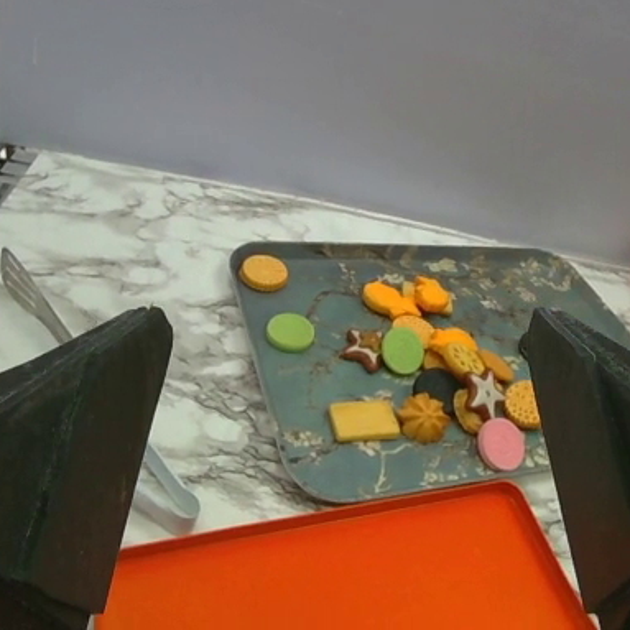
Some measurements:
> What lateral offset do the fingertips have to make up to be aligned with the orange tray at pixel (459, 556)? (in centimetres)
Right 6.9cm.
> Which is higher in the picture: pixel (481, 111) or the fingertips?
Pixel (481, 111).
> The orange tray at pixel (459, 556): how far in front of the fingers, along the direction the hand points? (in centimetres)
Roughly 4.5cm.
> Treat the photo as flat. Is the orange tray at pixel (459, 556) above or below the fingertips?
Below.
